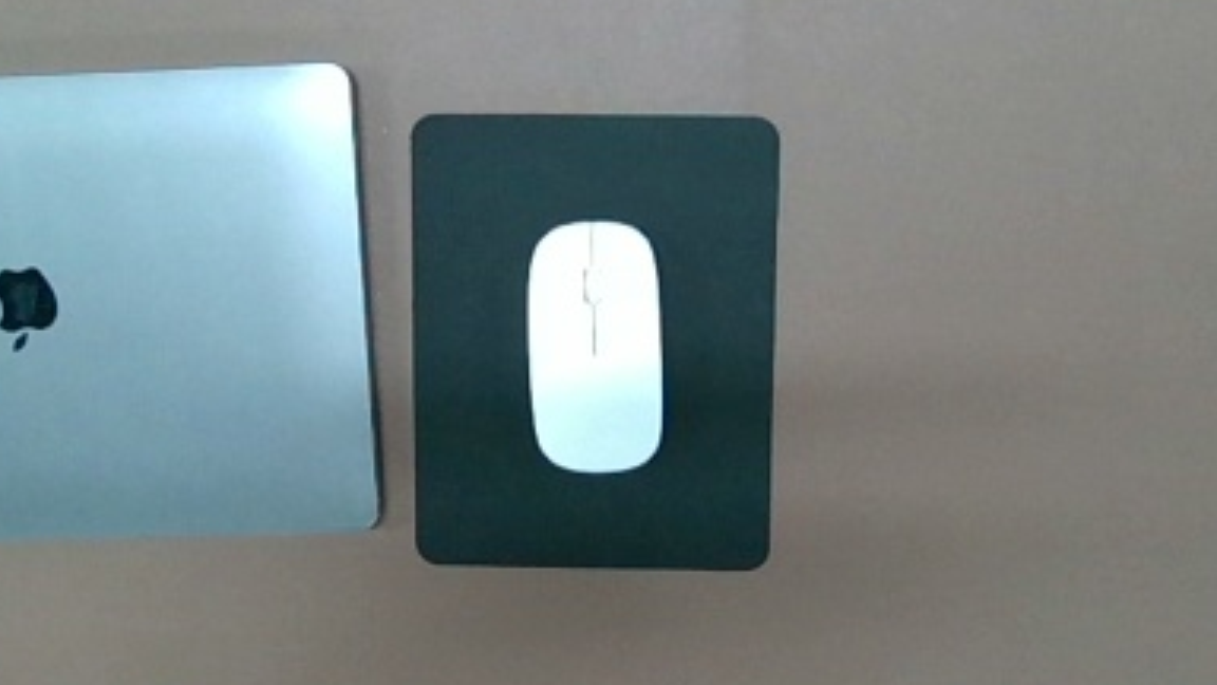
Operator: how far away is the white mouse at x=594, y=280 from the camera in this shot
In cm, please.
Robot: Approximately 53.0 cm.
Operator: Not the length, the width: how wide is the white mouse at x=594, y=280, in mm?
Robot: Approximately 55 mm.
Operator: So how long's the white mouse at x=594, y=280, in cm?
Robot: Approximately 10.9 cm.
